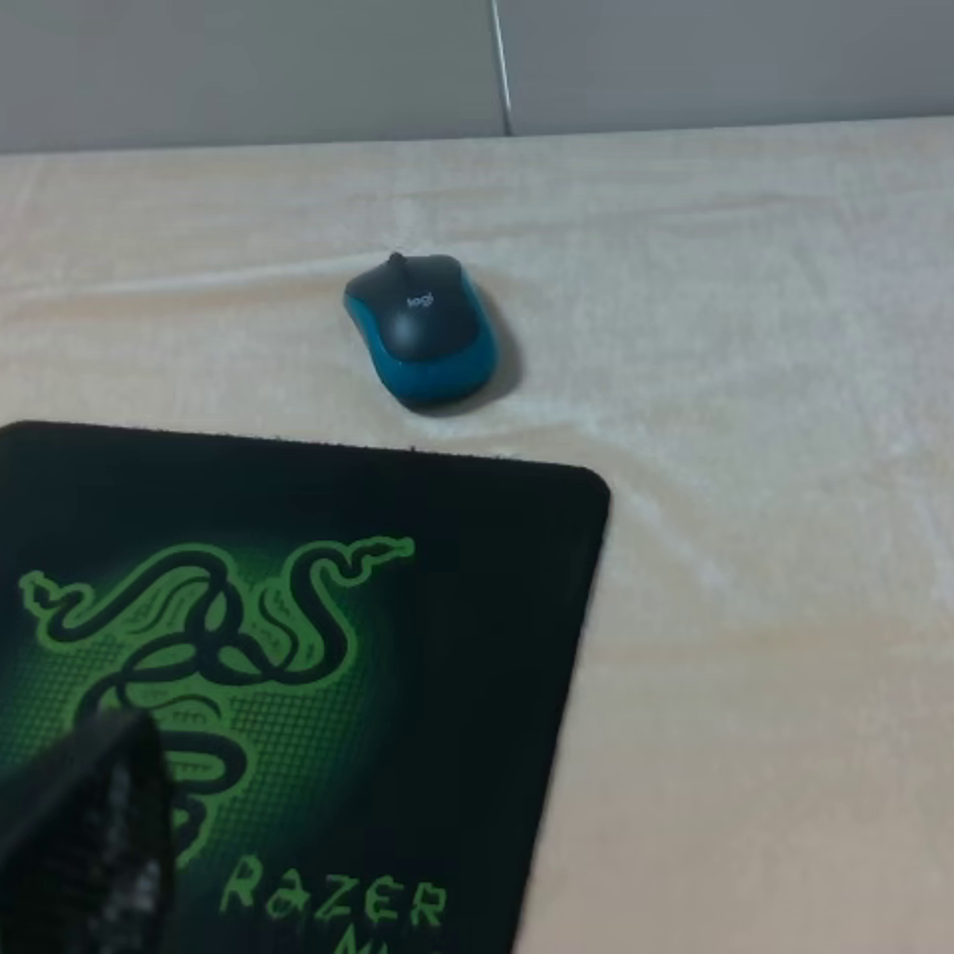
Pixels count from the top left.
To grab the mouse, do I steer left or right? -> Left
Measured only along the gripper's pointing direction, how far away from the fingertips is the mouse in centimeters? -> 39.9 centimeters
